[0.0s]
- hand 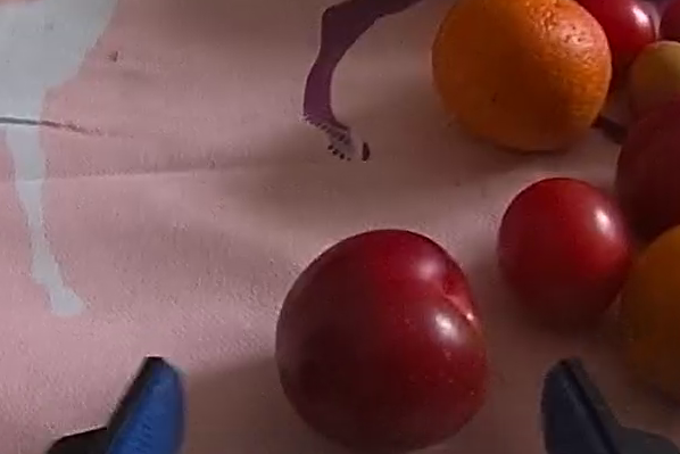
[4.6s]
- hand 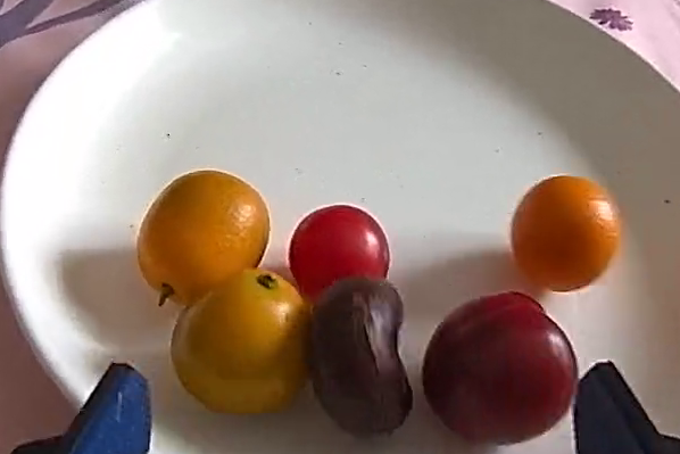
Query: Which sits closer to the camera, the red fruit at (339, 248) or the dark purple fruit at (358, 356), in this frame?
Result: The dark purple fruit.
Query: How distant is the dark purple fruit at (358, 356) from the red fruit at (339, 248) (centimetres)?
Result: About 4.3 centimeters.
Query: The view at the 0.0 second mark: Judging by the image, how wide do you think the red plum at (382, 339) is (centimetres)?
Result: About 3.6 centimeters.
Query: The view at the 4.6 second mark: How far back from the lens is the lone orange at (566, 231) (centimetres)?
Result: About 20.7 centimeters.
